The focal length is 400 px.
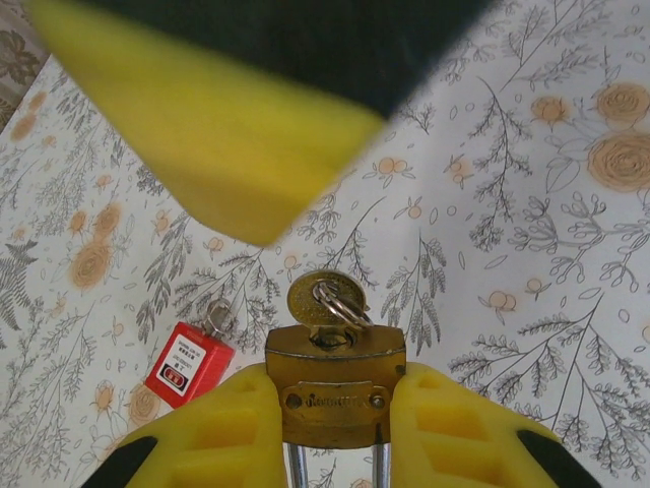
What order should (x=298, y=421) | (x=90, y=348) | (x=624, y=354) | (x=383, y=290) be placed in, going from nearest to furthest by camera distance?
(x=298, y=421)
(x=624, y=354)
(x=383, y=290)
(x=90, y=348)

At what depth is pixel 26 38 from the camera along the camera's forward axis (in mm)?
542

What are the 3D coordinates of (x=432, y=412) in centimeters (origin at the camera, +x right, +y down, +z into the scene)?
(1.9, 3.0, 7.1)

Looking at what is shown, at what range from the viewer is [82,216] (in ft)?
1.221

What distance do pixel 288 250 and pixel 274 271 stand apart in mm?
18

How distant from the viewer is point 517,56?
0.272m

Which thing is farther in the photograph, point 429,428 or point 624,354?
point 624,354

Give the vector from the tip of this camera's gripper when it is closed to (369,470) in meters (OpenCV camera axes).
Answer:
(0.020, 0.084, 0.112)

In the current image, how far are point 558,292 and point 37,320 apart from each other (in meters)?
0.397

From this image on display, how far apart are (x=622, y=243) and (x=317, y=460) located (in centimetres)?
20.0

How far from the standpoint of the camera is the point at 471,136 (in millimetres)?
261

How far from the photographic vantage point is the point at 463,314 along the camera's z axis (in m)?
0.219

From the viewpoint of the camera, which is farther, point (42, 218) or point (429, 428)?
point (42, 218)

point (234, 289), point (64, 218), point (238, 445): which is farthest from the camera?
point (64, 218)

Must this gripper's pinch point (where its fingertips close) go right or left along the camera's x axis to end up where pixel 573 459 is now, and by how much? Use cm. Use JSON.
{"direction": "right", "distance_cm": 3.3}

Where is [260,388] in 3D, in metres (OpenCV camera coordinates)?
(-0.014, 0.030, 0.081)

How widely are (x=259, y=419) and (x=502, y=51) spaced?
0.300 m

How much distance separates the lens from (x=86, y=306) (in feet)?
1.062

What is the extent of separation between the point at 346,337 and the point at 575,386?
16.2 centimetres

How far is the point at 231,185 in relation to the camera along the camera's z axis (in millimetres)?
49

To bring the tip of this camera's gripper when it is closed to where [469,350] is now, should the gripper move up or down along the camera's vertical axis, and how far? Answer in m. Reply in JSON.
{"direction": "down", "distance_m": 0.022}

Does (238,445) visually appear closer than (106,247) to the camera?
Yes

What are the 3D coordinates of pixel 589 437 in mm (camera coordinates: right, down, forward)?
(121, 89, 181)

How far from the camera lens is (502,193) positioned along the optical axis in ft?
0.782

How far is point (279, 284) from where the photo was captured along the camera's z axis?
0.268 m

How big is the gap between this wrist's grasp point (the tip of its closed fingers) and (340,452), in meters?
0.144

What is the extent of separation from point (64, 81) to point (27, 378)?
1.203 feet
